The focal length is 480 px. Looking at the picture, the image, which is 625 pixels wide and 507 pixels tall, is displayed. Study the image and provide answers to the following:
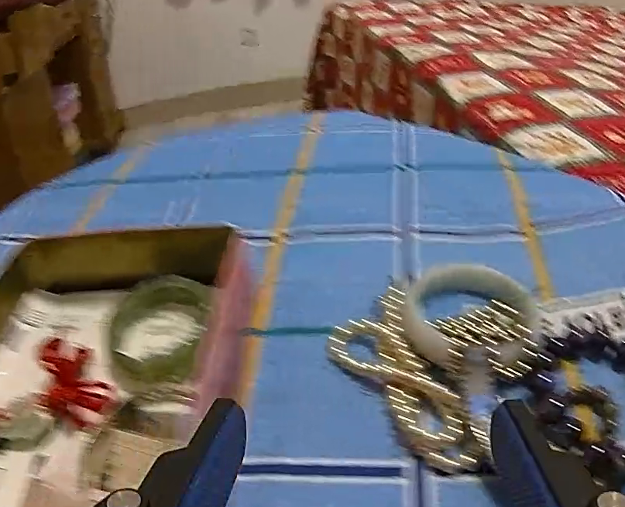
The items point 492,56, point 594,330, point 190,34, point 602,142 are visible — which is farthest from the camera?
point 190,34

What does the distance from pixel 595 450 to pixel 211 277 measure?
206 mm

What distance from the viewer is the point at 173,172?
377 mm

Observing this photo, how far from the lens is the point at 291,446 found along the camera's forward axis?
187mm

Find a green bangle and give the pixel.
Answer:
(160, 328)

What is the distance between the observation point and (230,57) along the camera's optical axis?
2.085 m

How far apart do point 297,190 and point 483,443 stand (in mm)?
219

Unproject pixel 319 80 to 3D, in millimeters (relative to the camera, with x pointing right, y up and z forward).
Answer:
(13, 537, 1418)

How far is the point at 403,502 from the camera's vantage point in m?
0.160

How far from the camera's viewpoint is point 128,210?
340 millimetres

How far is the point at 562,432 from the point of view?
164 millimetres

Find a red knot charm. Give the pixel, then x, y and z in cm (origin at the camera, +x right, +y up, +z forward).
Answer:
(71, 382), at (-12.2, -6.2, 21.1)

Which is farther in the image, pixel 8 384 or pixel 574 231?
pixel 574 231

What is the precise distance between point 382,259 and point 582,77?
526 mm

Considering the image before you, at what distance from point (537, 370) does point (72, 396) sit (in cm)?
21.9

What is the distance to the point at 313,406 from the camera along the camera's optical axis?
203mm

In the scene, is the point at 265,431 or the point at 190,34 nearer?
the point at 265,431

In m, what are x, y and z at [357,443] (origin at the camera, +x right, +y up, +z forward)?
(0.017, -0.078, 0.185)

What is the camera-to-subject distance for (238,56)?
209.1 centimetres
